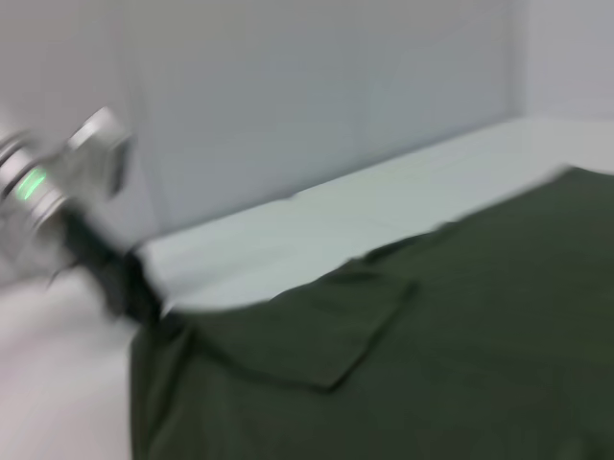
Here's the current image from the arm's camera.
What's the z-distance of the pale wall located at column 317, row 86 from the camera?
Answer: 40.6 inches.
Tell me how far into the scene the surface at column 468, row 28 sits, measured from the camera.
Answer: 46.3 inches.
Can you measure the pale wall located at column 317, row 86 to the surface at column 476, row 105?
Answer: 15.8 inches.
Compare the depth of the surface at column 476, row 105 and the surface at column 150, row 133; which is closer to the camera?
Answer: The surface at column 150, row 133.
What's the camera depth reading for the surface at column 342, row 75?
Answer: 41.5 inches.
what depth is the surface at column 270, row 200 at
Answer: 40.8 inches.
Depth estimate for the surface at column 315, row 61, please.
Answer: 40.0 inches.
